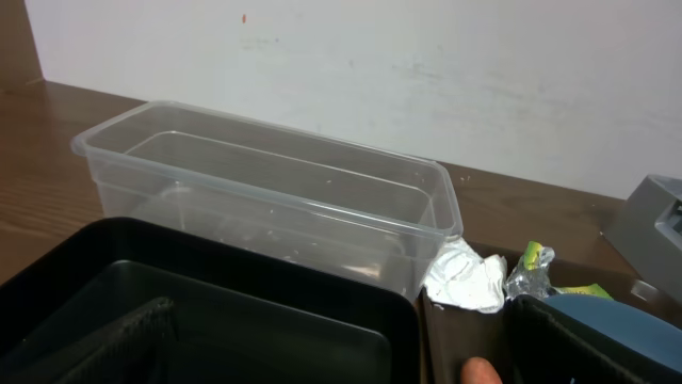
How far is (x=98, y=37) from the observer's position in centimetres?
56.5

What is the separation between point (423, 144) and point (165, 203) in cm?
44.6

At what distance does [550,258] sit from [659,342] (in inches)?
3.96

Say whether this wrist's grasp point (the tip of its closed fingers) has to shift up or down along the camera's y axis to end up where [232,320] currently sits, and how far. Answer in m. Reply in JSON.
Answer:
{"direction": "down", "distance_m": 0.067}

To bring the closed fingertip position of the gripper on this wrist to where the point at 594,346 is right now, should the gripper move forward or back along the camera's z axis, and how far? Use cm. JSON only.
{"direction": "back", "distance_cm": 3.0}

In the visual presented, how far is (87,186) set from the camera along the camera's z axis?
1.257ft

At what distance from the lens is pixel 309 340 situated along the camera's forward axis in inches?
10.57

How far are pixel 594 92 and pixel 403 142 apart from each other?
1.018ft

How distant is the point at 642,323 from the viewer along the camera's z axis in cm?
29.4

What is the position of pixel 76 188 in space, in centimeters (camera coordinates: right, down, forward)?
(-29.5, -0.4, 37.8)

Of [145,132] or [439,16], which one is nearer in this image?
[145,132]

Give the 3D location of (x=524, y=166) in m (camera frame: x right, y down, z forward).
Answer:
(0.325, -0.045, 0.618)

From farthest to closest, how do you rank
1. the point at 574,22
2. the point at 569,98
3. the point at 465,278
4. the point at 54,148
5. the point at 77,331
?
1. the point at 569,98
2. the point at 574,22
3. the point at 54,148
4. the point at 465,278
5. the point at 77,331

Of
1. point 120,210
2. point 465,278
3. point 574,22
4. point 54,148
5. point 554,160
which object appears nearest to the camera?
point 120,210

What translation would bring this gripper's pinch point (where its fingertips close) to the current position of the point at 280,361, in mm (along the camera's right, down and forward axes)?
(-45, 89, 154)

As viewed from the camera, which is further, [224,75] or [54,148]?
[224,75]

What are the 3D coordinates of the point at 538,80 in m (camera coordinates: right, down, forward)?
(0.309, -0.177, 0.545)

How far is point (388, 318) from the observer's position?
0.277 metres

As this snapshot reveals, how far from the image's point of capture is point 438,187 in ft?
1.132

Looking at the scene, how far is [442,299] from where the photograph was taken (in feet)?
1.026

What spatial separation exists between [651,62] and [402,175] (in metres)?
0.466

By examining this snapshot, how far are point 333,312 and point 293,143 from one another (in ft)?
0.600

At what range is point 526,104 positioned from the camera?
564mm

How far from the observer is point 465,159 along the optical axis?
0.619 metres

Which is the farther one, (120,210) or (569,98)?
(569,98)

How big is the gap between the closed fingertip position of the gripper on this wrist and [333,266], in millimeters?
202

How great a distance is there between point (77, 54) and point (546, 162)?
0.833 meters
